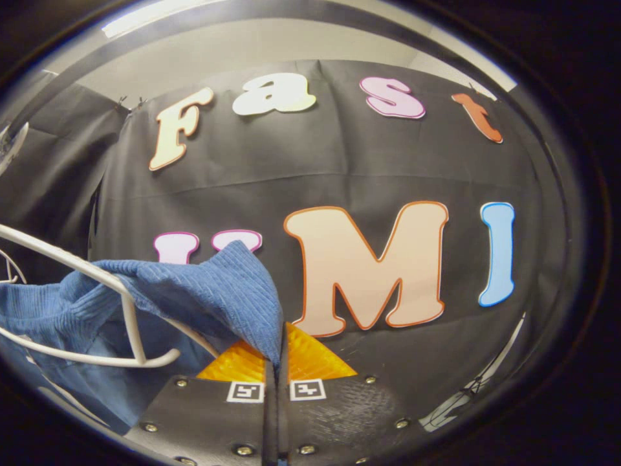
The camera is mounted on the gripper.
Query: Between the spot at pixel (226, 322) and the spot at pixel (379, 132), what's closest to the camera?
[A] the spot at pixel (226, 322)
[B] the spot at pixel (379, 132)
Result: [A]
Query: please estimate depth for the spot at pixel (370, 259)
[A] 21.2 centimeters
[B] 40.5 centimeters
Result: [B]
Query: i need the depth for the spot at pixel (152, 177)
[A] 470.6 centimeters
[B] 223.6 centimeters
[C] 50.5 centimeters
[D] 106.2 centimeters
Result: [C]
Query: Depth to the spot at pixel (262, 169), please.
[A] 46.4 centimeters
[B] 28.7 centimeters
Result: [A]
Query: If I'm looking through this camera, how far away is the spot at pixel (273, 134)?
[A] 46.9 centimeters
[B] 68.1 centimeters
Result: [A]
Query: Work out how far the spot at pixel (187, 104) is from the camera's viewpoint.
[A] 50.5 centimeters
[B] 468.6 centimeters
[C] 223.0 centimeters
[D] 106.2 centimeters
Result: [A]
